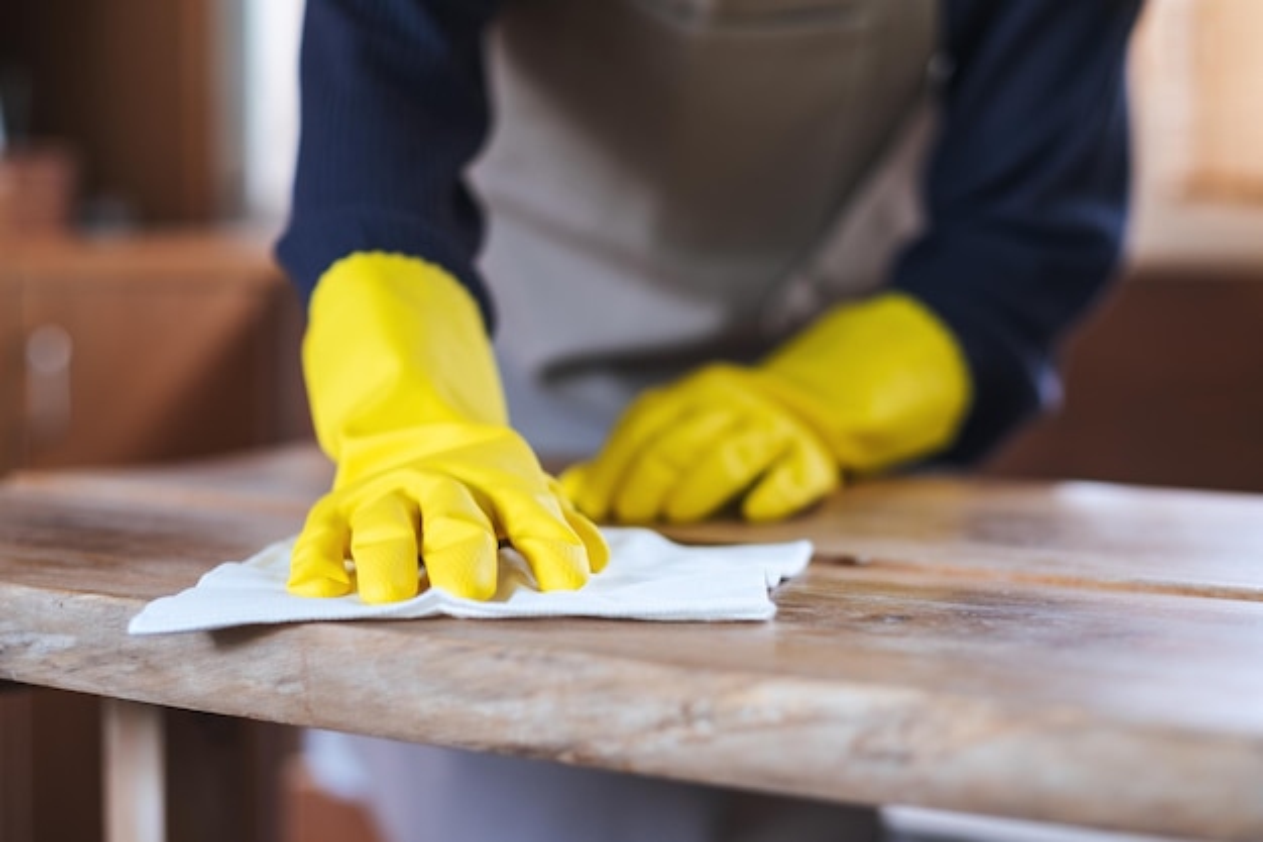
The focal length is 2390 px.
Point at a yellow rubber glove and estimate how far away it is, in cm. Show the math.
Pixel: (783, 418)
Opposite edges: (573, 499), (961, 354)
Span in the image = √((961 - 573)² + (499 - 354)²) = 414 px
Real span ≈ 20.5 cm
Depth = focal length × real span / span in the image = 2390 × 20.5 / 414 = 118.3 cm
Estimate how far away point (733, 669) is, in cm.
82.0
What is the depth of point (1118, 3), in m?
1.30
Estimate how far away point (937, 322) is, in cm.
128.8
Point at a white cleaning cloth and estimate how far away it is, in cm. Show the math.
Pixel: (606, 596)
Opposite edges: (128, 626), (806, 566)
Span in the image = √((806 - 128)² + (626 - 566)²) = 681 px
Real span ≈ 25.7 cm
Depth = focal length × real span / span in the image = 2390 × 25.7 / 681 = 90.2 cm
